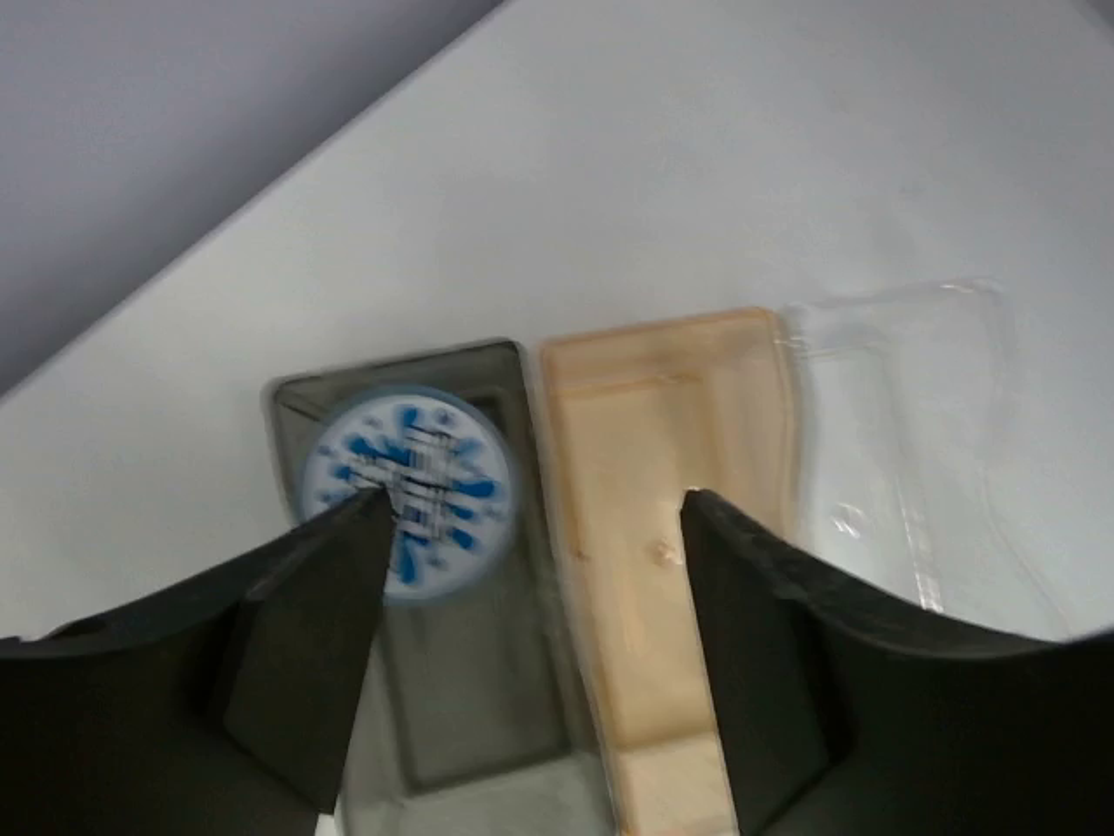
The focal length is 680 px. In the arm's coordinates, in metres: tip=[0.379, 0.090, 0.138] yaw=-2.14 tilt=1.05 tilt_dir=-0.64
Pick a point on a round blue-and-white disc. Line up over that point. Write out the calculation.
Round blue-and-white disc: pixel (415, 443)
Spot straight below the gripper: (521, 511)
Offset right in the picture ≈ -0.031 m
Offset up in the picture ≈ 0.019 m
Picture right, in the arm's axes = (cos(yaw), sin(yaw)) = (cos(-2.14), sin(-2.14)) = (-0.539, -0.842)
Picture up, in the arm's axes = (-sin(yaw), cos(yaw)) = (0.842, -0.539)
Move = offset right * picture right + offset up * picture up = -0.031 * (-0.539, -0.842) + 0.019 * (0.842, -0.539) = (0.033, 0.016) m
Target = tip + move = (0.379, 0.090) + (0.033, 0.016) = (0.412, 0.106) m
Distance to move = sqrt(0.033^2 + 0.016^2) = 0.037 m
Already lined up (within 0.02 m)? 0.037 >= 0.02, so no
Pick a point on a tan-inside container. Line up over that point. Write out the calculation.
Tan-inside container: pixel (664, 408)
Spot straight below the gripper: (521, 511)
Offset right in the picture ≈ 0.062 m
Offset up in the picture ≈ 0.044 m
Picture right, in the arm's axes = (cos(yaw), sin(yaw)) = (cos(-2.14), sin(-2.14)) = (-0.539, -0.842)
Picture up, in the arm's axes = (-sin(yaw), cos(yaw)) = (0.842, -0.539)
Move = offset right * picture right + offset up * picture up = 0.062 * (-0.539, -0.842) + 0.044 * (0.842, -0.539) = (0.004, -0.076) m
Target = tip + move = (0.379, 0.090) + (0.004, -0.076) = (0.383, 0.014) m
Distance to move = sqrt(0.004^2 + (-0.076)^2) = 0.076 m
Already lined up (within 0.02 m)? 0.076 >= 0.02, so no
